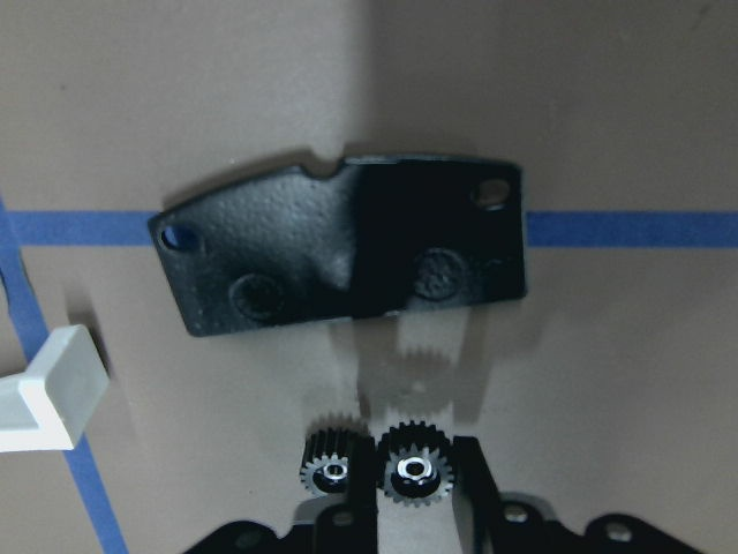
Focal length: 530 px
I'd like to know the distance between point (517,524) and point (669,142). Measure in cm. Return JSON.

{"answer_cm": 9}

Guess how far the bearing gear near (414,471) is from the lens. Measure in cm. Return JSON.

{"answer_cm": 14}

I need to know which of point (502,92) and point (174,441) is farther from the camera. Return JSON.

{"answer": "point (174,441)"}

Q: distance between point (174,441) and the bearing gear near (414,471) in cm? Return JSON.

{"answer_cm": 8}

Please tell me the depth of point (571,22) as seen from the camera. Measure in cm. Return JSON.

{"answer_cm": 11}

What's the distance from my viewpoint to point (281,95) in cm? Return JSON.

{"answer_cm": 12}

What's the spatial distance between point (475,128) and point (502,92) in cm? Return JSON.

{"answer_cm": 1}

